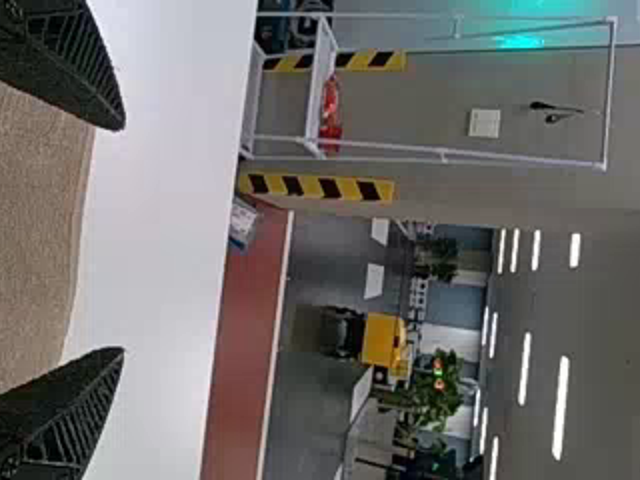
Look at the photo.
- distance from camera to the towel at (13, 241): 22.8 cm.
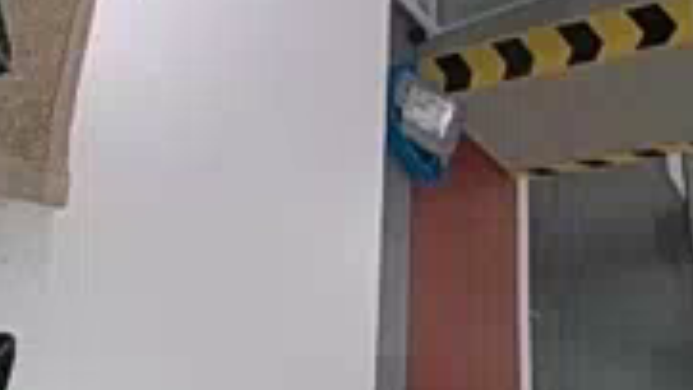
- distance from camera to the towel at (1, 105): 30.6 cm.
